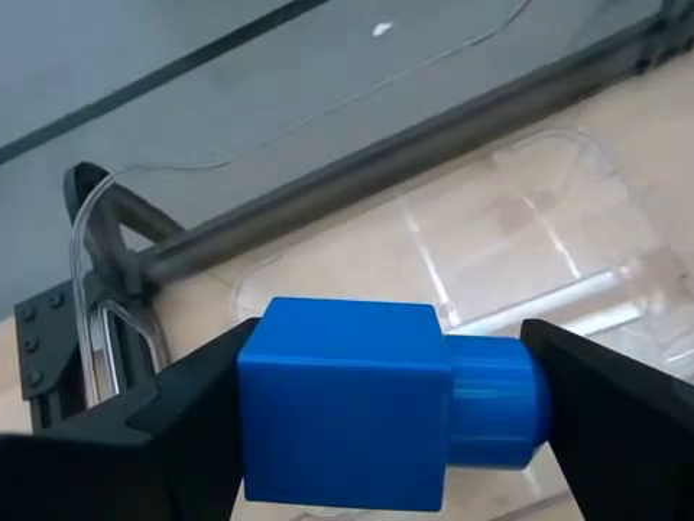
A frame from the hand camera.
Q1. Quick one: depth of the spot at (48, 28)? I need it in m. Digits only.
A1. 1.77

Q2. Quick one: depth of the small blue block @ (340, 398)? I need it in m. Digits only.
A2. 0.08

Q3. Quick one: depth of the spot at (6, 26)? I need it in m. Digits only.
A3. 1.83

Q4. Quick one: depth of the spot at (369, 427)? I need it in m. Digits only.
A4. 0.08

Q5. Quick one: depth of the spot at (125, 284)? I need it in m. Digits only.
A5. 0.27

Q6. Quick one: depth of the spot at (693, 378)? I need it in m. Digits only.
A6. 0.21

